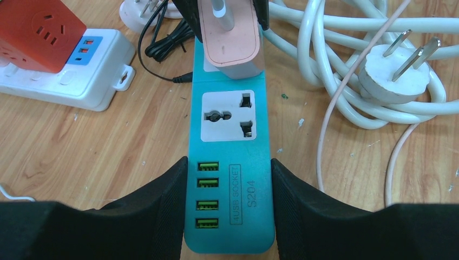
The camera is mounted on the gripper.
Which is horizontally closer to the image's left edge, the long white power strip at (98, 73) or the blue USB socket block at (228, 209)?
the long white power strip

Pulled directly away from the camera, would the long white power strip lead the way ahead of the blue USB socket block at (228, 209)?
yes

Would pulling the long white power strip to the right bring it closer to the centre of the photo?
yes

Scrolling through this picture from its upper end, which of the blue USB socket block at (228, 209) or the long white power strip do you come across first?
the long white power strip

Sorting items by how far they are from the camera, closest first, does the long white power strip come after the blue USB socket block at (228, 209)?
yes

